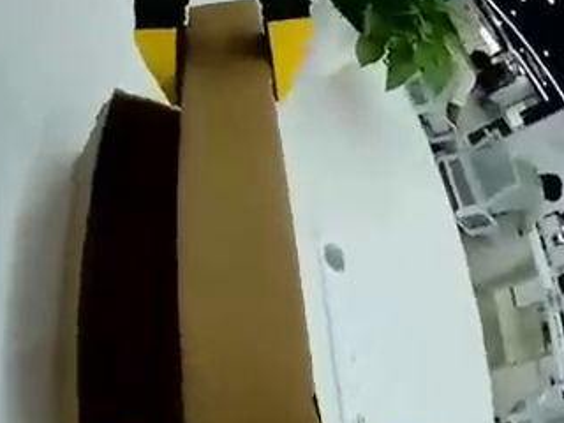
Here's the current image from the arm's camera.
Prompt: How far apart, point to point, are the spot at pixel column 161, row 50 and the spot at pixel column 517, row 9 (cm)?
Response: 725.7 cm

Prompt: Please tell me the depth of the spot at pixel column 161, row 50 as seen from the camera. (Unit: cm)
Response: 16.8 cm

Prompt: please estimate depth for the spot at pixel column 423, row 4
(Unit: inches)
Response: 22.2 in

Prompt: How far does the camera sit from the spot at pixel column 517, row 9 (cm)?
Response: 485.7 cm

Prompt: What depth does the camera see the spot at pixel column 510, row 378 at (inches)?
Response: 91.7 in

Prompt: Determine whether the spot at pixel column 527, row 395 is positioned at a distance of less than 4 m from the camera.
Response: yep

